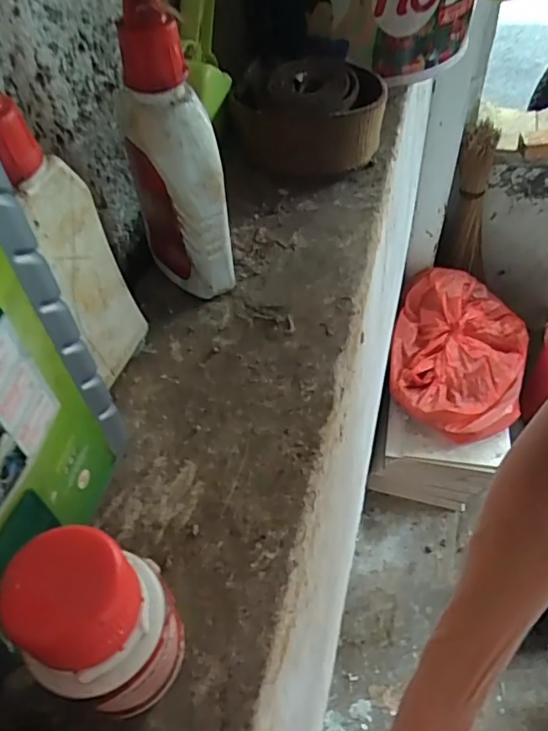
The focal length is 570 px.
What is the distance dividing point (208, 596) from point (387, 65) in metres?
0.40

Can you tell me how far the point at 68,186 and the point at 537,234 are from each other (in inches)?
50.36

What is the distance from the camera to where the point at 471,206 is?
1.20 metres

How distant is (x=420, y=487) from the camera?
1.17 m

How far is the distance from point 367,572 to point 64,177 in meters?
1.05

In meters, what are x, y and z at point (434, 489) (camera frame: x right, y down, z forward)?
(0.324, 0.251, 1.163)

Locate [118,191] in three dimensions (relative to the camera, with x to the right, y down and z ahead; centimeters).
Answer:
(-8.8, -9.8, 32.5)

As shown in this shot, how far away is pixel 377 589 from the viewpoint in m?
1.10

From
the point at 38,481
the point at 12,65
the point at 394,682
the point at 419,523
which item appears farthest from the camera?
the point at 419,523

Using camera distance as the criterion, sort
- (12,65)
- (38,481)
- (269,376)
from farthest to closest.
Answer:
(269,376) → (12,65) → (38,481)

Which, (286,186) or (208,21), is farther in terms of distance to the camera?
(208,21)

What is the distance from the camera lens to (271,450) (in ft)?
0.82

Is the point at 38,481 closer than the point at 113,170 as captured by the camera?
Yes

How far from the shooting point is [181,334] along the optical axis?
0.972ft

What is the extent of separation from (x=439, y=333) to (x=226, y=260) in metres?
0.90

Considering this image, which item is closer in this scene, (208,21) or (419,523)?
(208,21)

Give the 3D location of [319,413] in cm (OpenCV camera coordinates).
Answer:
(2.1, 2.2, 26.3)

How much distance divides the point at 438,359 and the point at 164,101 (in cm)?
94.0

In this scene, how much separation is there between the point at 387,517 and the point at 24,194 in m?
1.11

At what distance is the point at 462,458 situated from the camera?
3.552ft

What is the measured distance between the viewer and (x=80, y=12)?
0.26 metres

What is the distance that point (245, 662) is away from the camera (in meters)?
0.20

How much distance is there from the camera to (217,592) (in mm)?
215
